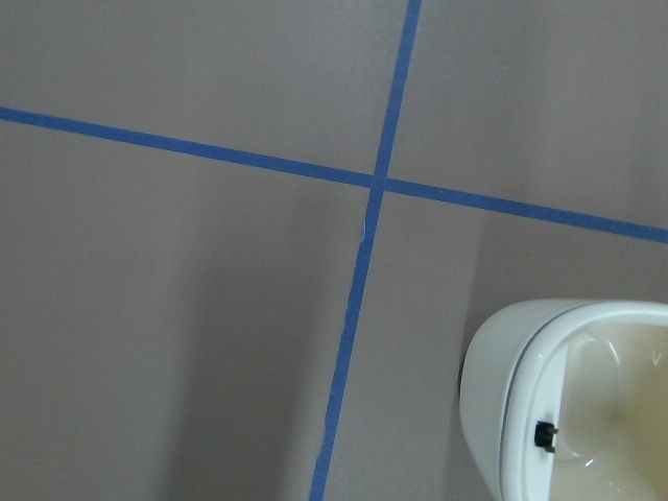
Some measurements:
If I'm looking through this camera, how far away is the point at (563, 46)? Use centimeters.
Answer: 36.4 centimeters from the camera.
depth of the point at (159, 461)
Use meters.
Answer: About 0.356 meters from the camera.
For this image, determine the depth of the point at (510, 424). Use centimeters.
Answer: It's about 22.2 centimeters away.
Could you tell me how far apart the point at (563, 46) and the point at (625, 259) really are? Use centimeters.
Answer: My estimate is 16.6 centimeters.
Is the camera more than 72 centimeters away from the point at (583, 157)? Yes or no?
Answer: no
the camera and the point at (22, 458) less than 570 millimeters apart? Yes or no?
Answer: yes
